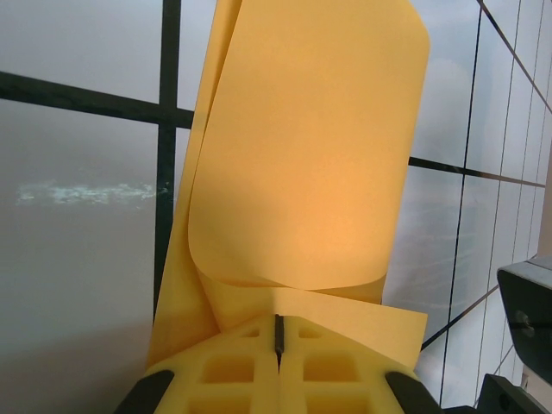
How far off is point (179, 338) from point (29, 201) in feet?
0.137

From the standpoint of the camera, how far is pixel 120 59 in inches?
2.42

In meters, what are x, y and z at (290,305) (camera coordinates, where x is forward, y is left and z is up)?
(0.101, -0.005, -0.029)

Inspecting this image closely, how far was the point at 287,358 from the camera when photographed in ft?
0.226

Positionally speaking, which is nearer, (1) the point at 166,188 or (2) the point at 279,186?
(1) the point at 166,188

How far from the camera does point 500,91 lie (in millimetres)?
255

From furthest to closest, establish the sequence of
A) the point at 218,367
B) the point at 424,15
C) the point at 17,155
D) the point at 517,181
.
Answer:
the point at 517,181, the point at 424,15, the point at 218,367, the point at 17,155

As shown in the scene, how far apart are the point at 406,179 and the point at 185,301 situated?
0.375ft

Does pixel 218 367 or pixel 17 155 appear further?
pixel 218 367

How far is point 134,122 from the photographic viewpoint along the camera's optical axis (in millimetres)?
65

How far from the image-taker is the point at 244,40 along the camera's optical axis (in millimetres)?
80

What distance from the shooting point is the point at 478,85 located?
0.700 ft

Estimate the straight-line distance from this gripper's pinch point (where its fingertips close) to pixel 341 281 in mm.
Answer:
35

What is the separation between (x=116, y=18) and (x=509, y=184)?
351 mm

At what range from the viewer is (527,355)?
0.130m

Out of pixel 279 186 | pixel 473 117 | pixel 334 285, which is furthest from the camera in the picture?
pixel 473 117

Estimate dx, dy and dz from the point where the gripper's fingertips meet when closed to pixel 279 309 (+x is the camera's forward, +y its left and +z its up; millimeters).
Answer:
(4, 0, 5)

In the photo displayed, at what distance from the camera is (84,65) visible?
5.7 cm

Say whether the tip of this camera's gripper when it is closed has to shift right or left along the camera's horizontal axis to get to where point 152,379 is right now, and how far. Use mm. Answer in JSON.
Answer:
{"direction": "left", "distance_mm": 24}

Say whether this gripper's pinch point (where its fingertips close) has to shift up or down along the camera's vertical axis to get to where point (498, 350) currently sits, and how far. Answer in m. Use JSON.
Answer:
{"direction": "down", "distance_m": 0.115}

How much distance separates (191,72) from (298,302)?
0.230 ft

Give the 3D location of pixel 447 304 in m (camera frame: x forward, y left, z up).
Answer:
(0.214, -0.109, -0.061)

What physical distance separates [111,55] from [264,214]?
5.0 centimetres

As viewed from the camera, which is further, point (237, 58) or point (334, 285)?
point (334, 285)

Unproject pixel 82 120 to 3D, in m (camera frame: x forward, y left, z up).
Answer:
(0.058, 0.033, 0.015)

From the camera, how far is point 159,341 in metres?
0.073

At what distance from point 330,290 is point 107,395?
0.238 feet
